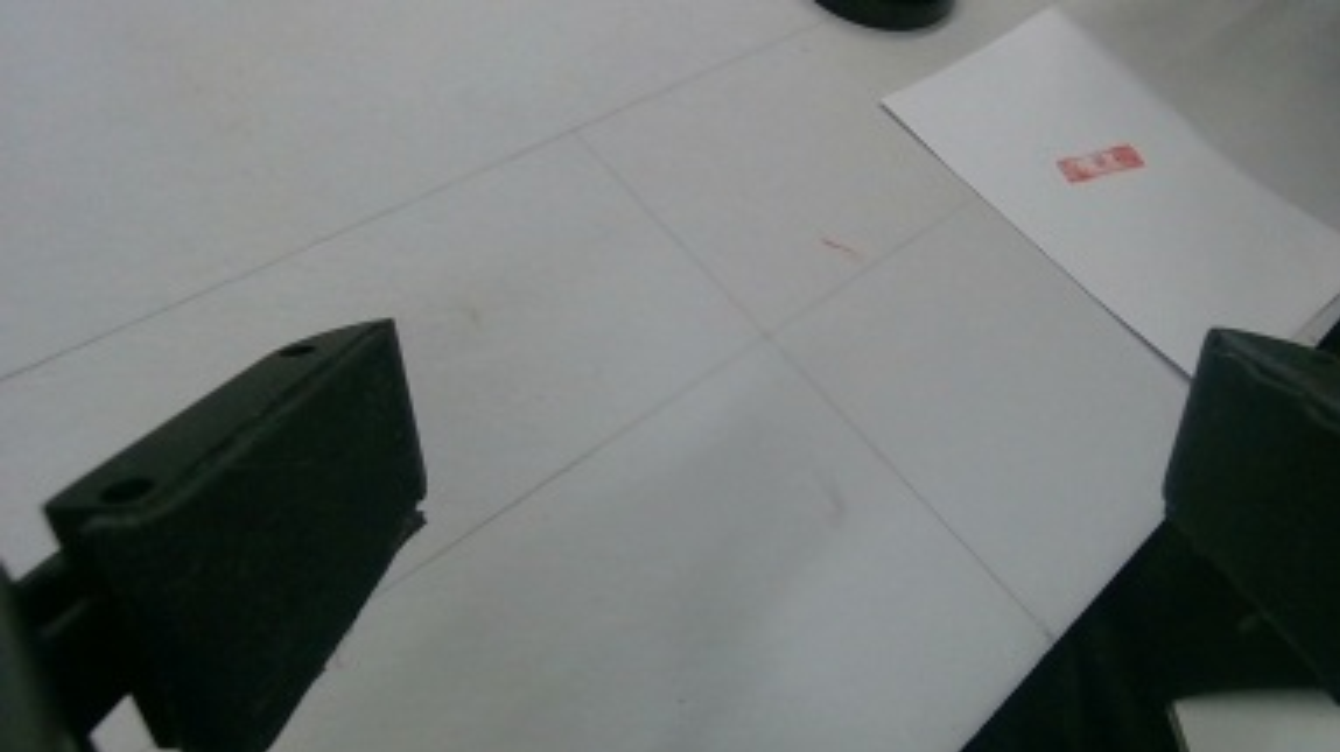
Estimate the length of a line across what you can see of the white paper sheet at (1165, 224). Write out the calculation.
Actual span ≈ 14.7 cm
Opposite edges: (957, 63), (1297, 327)
Span in pixels = √((1297 - 957)² + (327 - 63)²) = 430 px
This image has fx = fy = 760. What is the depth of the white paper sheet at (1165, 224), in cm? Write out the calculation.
Depth = focal length × actual span / span in pixels = 760 × 14.7 / 430 = 26.0 cm
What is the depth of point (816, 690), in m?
0.166
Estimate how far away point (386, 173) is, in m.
0.212
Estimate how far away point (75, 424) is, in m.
0.165
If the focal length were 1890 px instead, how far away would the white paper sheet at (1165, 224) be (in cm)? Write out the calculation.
Depth = focal length × actual span / span in pixels = 1890 × 14.7 / 430 = 64.6 cm
